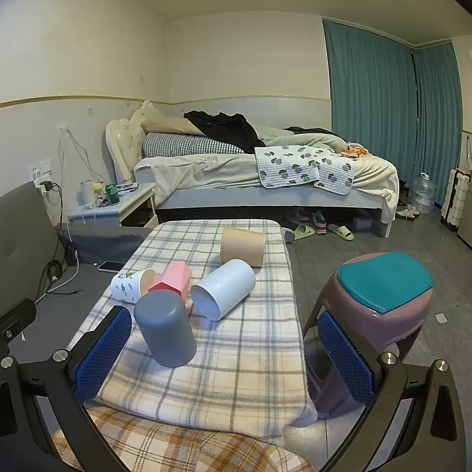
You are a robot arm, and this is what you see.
If the true camera distance of the grey cup located at x=165, y=328 were mistakenly recorded as the distance of the printed cup located at x=131, y=285, would the recorded value for the printed cup located at x=131, y=285 be too low or too high?
too low
Tapping the pink cup located at x=171, y=277 on its right side as the camera sees it: will that move the pink cup located at x=171, y=277 away from the tan cup located at x=243, y=245?
yes
If someone looks at a mirrored copy of this photo, which side, right or left, should they search for the printed cup located at x=131, y=285?
right
If a robot used the printed cup located at x=131, y=285's position as its estimate of where the tan cup located at x=243, y=245 is, which way would that estimate be off in the image, right or left?
left
If a depth map placed the grey cup located at x=165, y=328 at the distance where the printed cup located at x=131, y=285 really is, would the mapped distance for the grey cup located at x=165, y=328 be too high or too low?
too high
Which half of the photo, right or left, would you crop off to get rid of the grey cup located at x=165, y=328?
left
